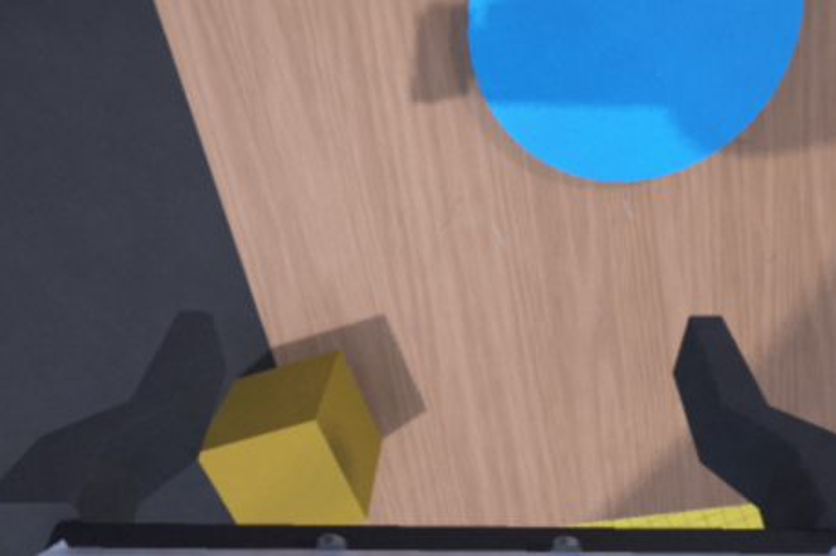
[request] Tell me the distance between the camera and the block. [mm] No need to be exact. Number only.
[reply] 231
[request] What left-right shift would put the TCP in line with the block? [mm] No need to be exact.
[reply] 49 left
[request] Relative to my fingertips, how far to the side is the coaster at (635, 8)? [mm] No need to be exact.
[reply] 52 right
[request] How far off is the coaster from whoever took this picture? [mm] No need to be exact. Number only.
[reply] 209
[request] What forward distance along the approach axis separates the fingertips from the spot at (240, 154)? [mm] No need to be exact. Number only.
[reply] 98
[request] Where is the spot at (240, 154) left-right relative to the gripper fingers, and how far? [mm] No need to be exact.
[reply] 68 left
